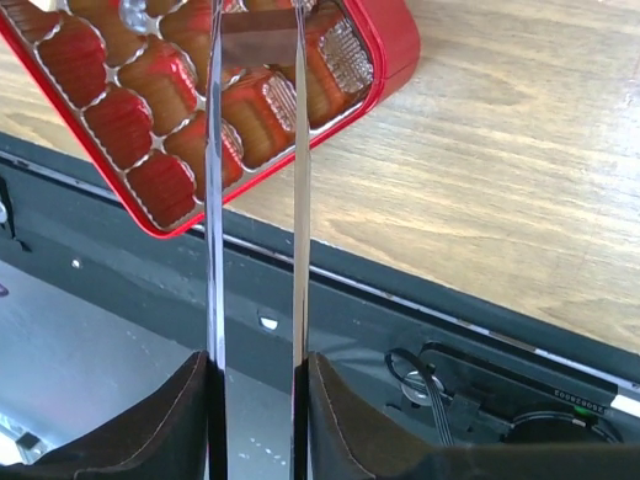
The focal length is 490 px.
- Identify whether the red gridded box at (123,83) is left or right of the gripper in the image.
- Left for the red gridded box at (123,83).
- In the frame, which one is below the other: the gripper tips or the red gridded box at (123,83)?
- The gripper tips appear below the red gridded box at (123,83) in the frame.
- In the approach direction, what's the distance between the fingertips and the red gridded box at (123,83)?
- It's 184mm.
